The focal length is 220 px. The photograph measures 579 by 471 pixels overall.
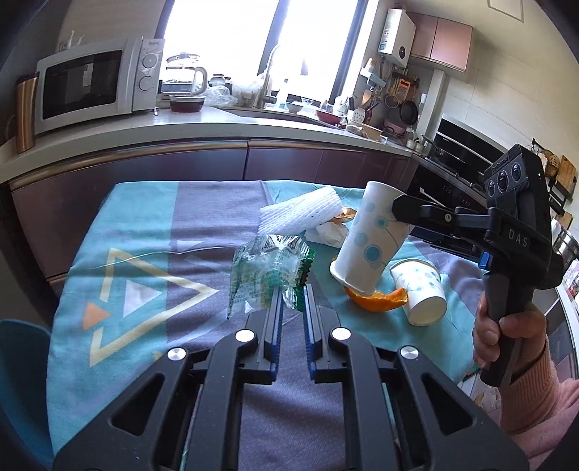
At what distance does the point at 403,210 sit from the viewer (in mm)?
137

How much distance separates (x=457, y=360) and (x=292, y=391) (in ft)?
0.736

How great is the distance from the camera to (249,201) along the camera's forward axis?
374 millimetres

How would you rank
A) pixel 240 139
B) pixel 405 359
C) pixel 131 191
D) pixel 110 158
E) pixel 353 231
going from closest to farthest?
pixel 405 359 → pixel 353 231 → pixel 131 191 → pixel 110 158 → pixel 240 139

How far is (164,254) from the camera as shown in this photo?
0.741 ft

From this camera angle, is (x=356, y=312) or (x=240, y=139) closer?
(x=356, y=312)

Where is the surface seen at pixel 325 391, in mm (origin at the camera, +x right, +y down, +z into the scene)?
(29, 134, 154)

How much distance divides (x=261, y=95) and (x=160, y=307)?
3.790 ft

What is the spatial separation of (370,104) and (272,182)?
1585 millimetres

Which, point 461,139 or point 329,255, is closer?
point 329,255

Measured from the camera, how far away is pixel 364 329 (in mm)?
219

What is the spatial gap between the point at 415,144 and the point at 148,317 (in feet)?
7.023

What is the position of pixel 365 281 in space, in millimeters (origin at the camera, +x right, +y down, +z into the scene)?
(52, 33, 150)

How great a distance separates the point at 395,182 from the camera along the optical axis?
150.0 centimetres

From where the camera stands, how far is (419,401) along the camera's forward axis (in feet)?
0.140

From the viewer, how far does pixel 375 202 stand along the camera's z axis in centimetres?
14.7

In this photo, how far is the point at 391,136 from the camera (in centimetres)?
165.1

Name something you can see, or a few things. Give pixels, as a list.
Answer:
- crinkled clear-and-green plastic wrapper (268,272)
